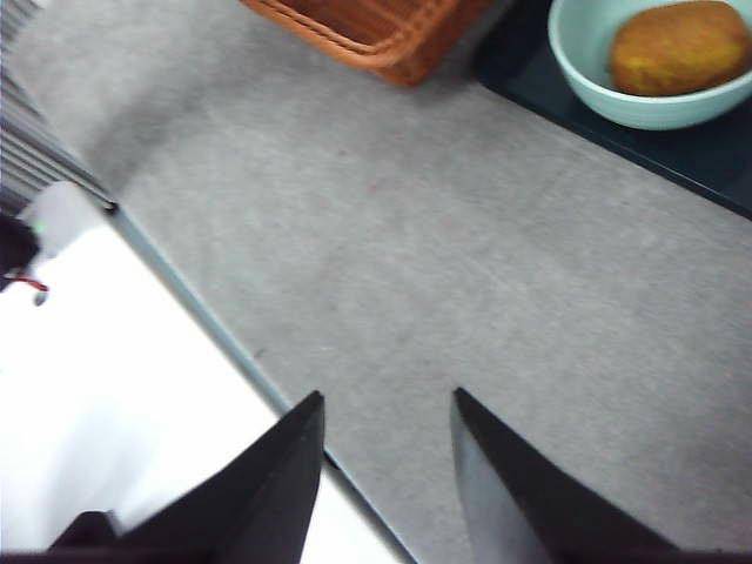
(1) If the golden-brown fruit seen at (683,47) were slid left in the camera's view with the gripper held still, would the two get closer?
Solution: yes
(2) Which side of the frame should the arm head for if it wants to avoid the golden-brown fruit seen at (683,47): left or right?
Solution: left
